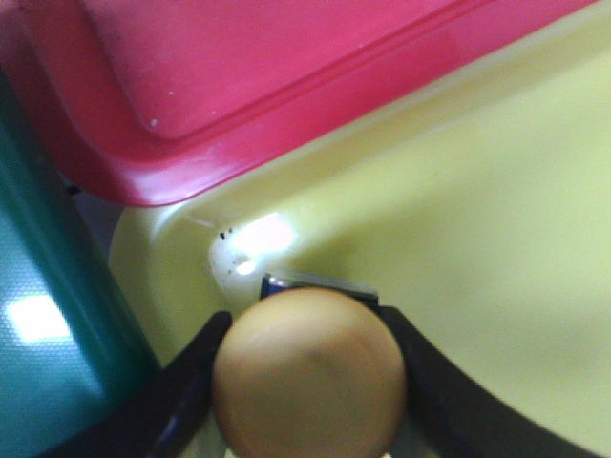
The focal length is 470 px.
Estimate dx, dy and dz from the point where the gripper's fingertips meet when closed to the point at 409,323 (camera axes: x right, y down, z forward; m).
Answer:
(0.020, -0.009, -0.015)

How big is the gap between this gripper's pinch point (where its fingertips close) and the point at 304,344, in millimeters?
31

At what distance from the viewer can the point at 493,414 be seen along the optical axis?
2.76 inches

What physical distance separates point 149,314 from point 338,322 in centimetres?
7.7

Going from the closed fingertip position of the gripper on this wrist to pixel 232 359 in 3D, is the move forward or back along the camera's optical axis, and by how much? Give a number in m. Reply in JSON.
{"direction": "back", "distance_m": 0.029}

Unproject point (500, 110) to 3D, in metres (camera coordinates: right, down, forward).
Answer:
(0.072, -0.039, 0.172)

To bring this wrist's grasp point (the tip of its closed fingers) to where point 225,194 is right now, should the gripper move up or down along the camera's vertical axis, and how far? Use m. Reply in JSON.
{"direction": "up", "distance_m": 0.039}

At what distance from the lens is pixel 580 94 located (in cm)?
17.2

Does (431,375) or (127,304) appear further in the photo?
(127,304)

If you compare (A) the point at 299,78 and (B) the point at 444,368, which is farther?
(A) the point at 299,78

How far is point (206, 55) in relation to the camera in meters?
0.174

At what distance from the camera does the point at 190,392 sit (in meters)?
0.078

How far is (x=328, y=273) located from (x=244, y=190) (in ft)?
0.157

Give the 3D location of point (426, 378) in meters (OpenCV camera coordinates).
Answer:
(0.021, 0.027, 0.081)

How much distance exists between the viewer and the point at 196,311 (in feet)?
0.523

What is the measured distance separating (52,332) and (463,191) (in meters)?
0.138

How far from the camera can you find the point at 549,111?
0.565 feet

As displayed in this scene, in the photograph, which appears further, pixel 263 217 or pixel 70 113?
pixel 263 217

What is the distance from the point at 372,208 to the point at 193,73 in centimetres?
8.3

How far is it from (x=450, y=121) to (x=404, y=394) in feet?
0.375

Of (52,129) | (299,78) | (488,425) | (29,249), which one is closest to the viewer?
(488,425)

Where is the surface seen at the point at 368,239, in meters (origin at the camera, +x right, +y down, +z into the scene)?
(0.025, 0.008, 0.175)

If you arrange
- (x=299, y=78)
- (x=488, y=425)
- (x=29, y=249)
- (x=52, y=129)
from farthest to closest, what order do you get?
(x=299, y=78), (x=52, y=129), (x=29, y=249), (x=488, y=425)

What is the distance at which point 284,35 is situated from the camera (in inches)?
6.77

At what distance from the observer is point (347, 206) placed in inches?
6.89

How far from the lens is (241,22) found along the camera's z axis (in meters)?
0.173
